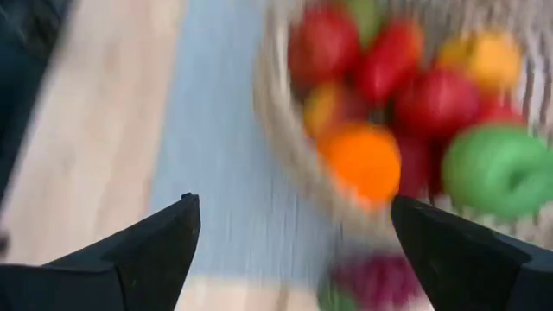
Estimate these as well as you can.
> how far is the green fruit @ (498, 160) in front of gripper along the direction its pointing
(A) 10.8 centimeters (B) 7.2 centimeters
A
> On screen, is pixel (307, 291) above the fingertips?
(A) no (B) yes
A
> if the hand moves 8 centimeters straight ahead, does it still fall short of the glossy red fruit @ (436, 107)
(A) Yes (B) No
A
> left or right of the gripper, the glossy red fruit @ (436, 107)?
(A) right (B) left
A
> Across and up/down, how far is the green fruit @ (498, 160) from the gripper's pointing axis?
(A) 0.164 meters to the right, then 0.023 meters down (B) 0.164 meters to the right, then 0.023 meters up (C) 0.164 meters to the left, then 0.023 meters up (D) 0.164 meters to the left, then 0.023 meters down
A
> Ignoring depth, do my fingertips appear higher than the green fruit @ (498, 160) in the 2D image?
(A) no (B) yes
A
